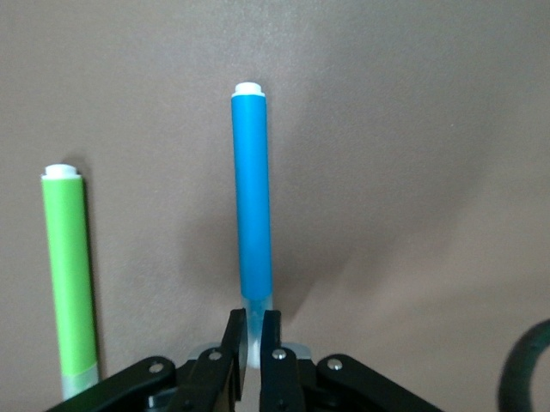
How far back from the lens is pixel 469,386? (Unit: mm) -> 178 mm.
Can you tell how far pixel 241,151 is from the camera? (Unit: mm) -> 136 mm.
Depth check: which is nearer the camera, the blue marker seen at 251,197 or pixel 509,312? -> The blue marker seen at 251,197.
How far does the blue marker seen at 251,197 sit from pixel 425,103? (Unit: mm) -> 96 mm.
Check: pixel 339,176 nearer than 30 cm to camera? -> Yes.
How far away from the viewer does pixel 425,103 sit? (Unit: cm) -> 15.8 cm.
